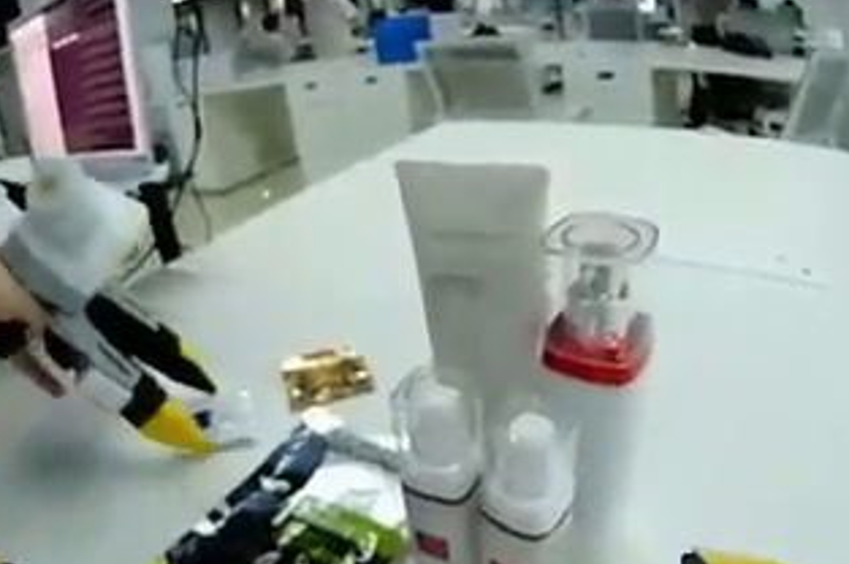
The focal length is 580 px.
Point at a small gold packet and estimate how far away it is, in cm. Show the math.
Location: (321, 378)
Edge pixels: (285, 385), (366, 365)
Apparent size = √((366 - 285)² + (385 - 365)²) = 83 px
Real size ≈ 6.4 cm
Depth = focal length · real size / apparent size = 580 · 6.4 / 83 = 44.7 cm
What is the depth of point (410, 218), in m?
0.223
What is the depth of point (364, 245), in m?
0.659
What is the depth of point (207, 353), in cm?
50.2
